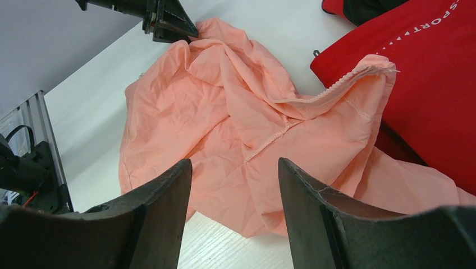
Must the end effector translate rightward to align with the paler pink garment at x=219, y=112?
A. Yes B. No
B

How far away is the fabric at x=422, y=35 from the hand's fingertips?
A. 26.3 centimeters B. 53.8 centimeters
A

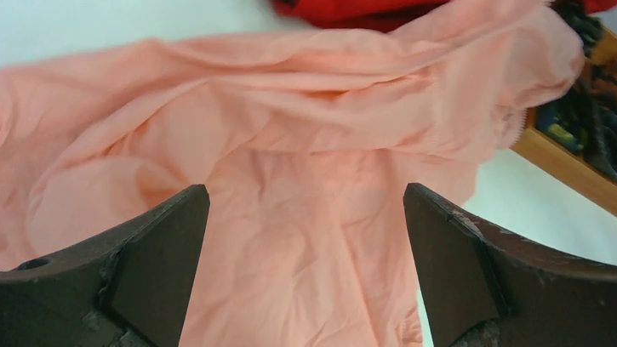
How far away is the paler pink garment at x=303, y=119 from the hand's fingertips?
A. 16.2 centimeters B. 9.2 centimeters
A

